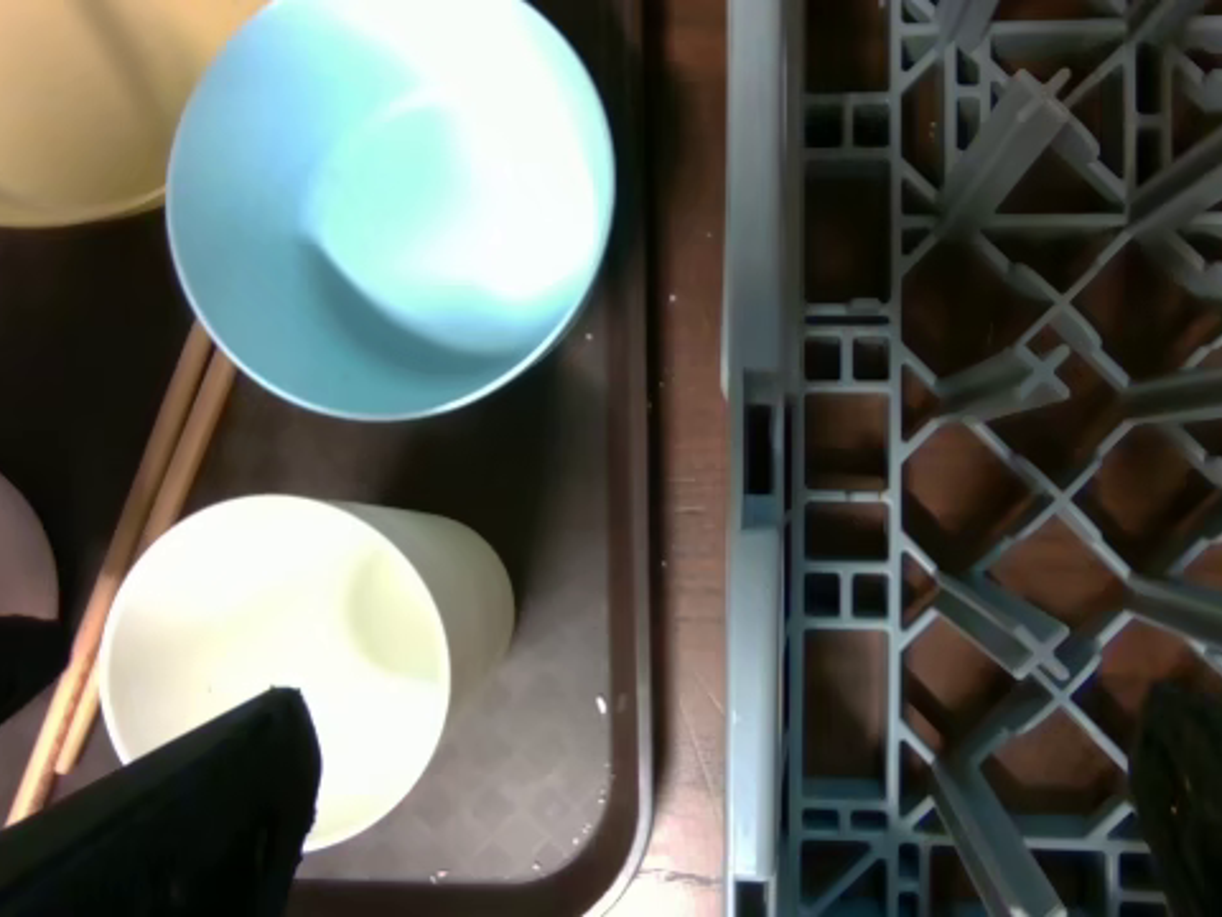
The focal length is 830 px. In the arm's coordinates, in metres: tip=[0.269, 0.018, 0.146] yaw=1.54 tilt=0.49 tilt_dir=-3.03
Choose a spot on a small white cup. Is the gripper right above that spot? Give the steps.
Small white cup: pixel (334, 599)
Where the gripper would land: (730, 664)
Error right in the image ~ -0.122 m
Error up in the image ~ -0.002 m
Image right, in the arm's axes = (cos(yaw), sin(yaw)) = (cos(1.54), sin(1.54)) = (0.031, 1.000)
Image up, in the arm's axes = (-sin(yaw), cos(yaw)) = (-1.000, 0.031)
Move = error right * image right + error up * image up = -0.122 * (0.031, 1.000) + (-0.002) * (-1.000, 0.031) = (-0.002, -0.122) m
New position = tip + move = (0.269, 0.018) + (-0.002, -0.122) = (0.267, -0.104) m
Distance to move = sqrt((-0.002)**2 + (-0.122)**2) = 0.122 m
Lined up (within 0.02 m)? 0.122 >= 0.02, so no
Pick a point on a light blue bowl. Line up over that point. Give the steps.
Light blue bowl: pixel (390, 182)
Where the gripper would land: (730, 664)
Error right in the image ~ -0.109 m
Error up in the image ~ 0.125 m
Image right, in the arm's axes = (cos(yaw), sin(yaw)) = (cos(1.54), sin(1.54)) = (0.031, 1.000)
Image up, in the arm's axes = (-sin(yaw), cos(yaw)) = (-1.000, 0.031)
Move = error right * image right + error up * image up = -0.109 * (0.031, 1.000) + 0.125 * (-1.000, 0.031) = (-0.128, -0.105) m
New position = tip + move = (0.269, 0.018) + (-0.128, -0.105) = (0.141, -0.087) m
Distance to move = sqrt((-0.128)**2 + (-0.105)**2) = 0.166 m
Already lined up (within 0.02 m)? 0.166 >= 0.02, so no
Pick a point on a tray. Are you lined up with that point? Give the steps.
Tray: pixel (44, 317)
Where the gripper would land: (730, 664)
Error right in the image ~ -0.228 m
Error up in the image ~ 0.086 m
Image right, in the arm's axes = (cos(yaw), sin(yaw)) = (cos(1.54), sin(1.54)) = (0.031, 1.000)
Image up, in the arm's axes = (-sin(yaw), cos(yaw)) = (-1.000, 0.031)
Move = error right * image right + error up * image up = -0.228 * (0.031, 1.000) + 0.086 * (-1.000, 0.031) = (-0.093, -0.225) m
New position = tip + move = (0.269, 0.018) + (-0.093, -0.225) = (0.176, -0.207) m
Distance to move = sqrt((-0.093)**2 + (-0.225)**2) = 0.243 m
Lined up (within 0.02 m)? 0.243 >= 0.02, so no
